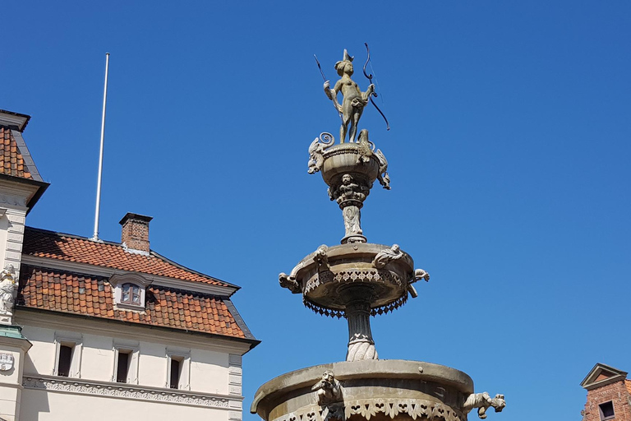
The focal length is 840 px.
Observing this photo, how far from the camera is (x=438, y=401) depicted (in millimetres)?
10758

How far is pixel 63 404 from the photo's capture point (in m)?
27.2

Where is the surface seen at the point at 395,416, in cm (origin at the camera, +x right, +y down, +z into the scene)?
(100, 256, 1043)

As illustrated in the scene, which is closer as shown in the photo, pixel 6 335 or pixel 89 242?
pixel 6 335

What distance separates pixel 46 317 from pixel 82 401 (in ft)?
9.87

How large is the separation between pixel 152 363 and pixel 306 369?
1972 centimetres

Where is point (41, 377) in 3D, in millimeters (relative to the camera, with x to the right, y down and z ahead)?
(-8896, 5428, 27250)

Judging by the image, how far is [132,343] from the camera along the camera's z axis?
29.2 meters

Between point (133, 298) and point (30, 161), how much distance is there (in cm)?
610

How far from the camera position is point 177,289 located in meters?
31.3

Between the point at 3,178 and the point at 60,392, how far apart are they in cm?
744

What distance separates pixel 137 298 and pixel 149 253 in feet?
13.5

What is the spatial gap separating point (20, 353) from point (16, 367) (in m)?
0.50

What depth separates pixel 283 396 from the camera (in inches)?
434

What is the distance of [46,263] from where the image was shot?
29.1 metres

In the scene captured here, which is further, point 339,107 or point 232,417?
point 232,417

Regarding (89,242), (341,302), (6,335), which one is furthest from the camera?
(89,242)

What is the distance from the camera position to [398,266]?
40.1 ft

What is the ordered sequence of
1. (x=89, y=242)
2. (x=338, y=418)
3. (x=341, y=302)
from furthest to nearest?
1. (x=89, y=242)
2. (x=341, y=302)
3. (x=338, y=418)

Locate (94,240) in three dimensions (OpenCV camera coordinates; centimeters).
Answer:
(-868, 118, 3303)

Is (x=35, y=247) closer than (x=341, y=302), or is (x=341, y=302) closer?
(x=341, y=302)

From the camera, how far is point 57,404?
27.2 metres

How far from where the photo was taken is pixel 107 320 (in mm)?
28578
